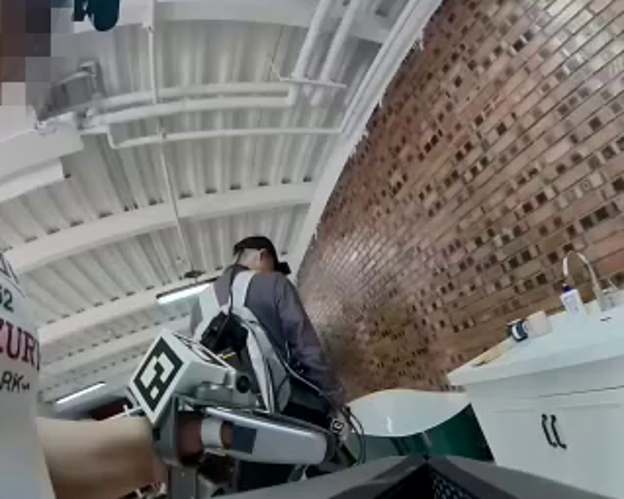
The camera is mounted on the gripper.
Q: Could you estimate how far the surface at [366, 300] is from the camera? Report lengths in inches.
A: 106.9 in
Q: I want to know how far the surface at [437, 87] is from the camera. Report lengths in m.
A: 1.536 m
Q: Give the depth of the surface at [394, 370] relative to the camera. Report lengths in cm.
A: 246.5 cm
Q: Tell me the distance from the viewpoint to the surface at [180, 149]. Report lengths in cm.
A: 273.3 cm
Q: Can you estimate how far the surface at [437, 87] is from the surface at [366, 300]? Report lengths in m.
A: 1.863 m
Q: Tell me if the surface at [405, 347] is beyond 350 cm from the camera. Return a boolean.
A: false
